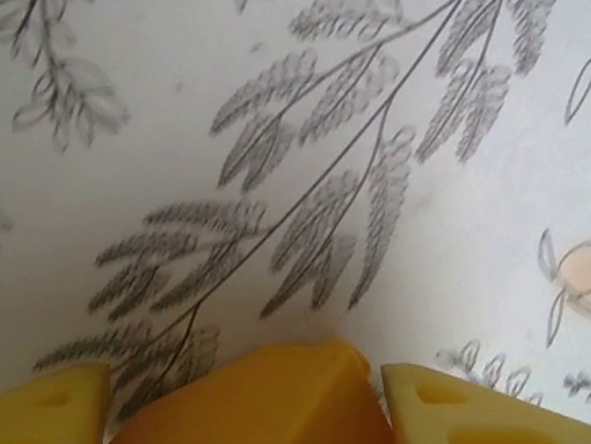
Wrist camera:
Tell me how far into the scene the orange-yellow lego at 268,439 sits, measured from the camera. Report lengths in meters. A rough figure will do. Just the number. 0.08
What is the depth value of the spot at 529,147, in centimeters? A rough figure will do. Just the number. 10
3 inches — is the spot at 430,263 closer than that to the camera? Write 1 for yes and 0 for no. 0
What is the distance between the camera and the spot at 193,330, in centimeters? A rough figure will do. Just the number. 10
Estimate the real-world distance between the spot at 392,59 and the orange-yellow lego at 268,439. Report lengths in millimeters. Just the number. 55
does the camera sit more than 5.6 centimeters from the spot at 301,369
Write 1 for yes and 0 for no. 1
